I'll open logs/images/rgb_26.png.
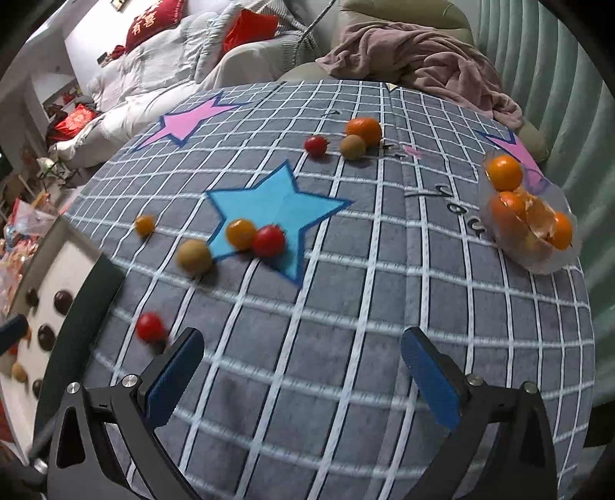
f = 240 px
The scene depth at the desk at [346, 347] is 13cm.
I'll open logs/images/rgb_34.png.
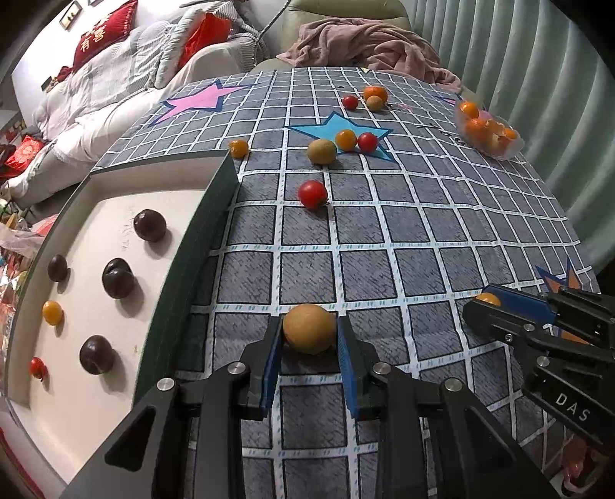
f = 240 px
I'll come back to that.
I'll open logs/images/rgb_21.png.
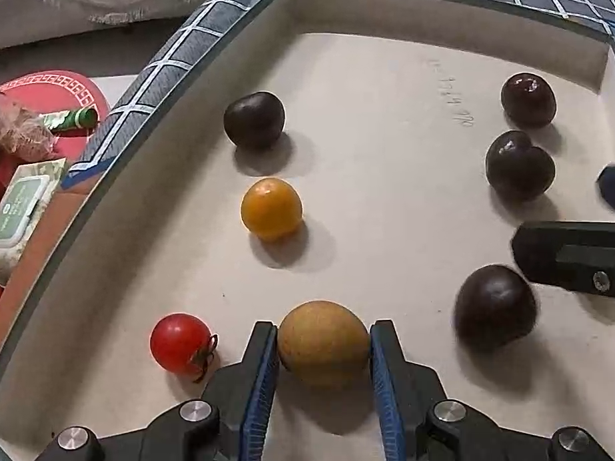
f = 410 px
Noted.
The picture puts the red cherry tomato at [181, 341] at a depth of 12cm.
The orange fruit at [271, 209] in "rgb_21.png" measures 2cm across.
